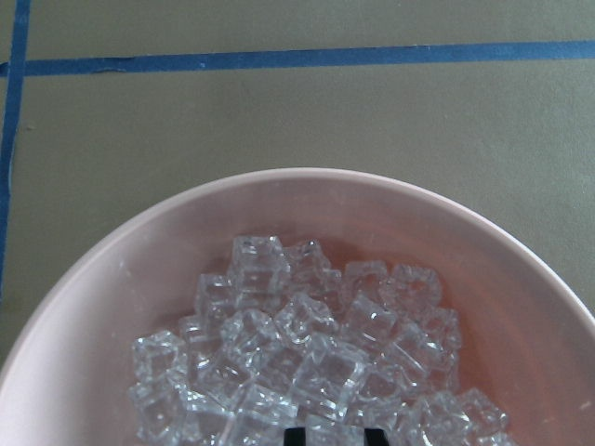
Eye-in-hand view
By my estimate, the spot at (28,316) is 0.24 metres from the camera.
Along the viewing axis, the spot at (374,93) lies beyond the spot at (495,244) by 0.11 metres.
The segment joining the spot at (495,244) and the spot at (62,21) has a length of 0.27 metres.
